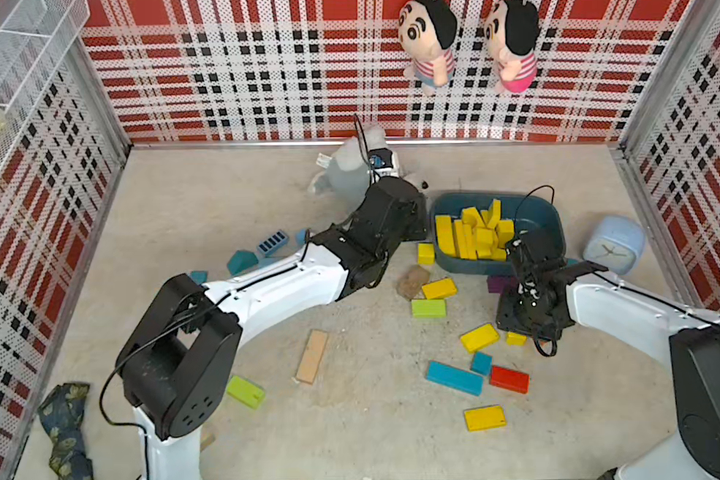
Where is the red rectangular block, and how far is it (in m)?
(516, 383), 0.886 m
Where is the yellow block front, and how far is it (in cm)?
(487, 418), 84.6 cm
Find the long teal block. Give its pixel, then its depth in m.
(446, 375), 0.892 m
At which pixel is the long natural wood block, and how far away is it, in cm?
(308, 372), 89.2 cm
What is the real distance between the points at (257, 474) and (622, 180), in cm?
95.0
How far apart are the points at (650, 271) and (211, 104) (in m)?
0.968
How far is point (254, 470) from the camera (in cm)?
80.7
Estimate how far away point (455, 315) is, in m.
0.966
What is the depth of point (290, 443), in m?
0.829
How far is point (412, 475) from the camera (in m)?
0.801
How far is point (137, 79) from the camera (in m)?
1.135
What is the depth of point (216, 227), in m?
1.086
